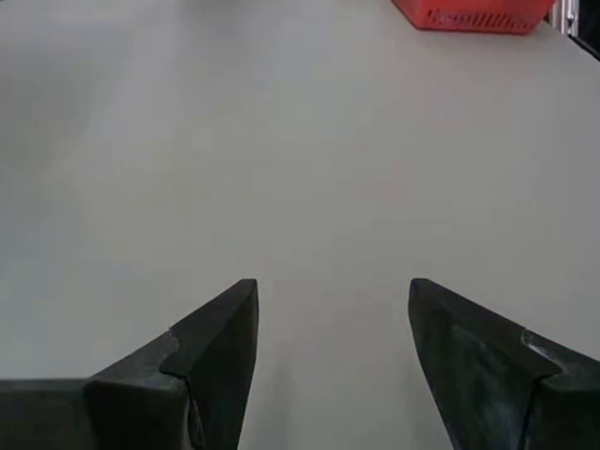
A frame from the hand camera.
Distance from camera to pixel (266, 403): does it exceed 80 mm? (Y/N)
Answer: Y
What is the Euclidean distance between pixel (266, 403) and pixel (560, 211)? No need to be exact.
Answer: 193 mm
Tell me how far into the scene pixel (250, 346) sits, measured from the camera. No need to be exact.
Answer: 93 mm
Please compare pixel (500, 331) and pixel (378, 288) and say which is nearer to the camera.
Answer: Pixel (500, 331)
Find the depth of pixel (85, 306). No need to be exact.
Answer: 154 mm
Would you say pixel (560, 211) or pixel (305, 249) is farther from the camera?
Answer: Pixel (560, 211)
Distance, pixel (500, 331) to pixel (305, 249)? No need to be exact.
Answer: 118 mm
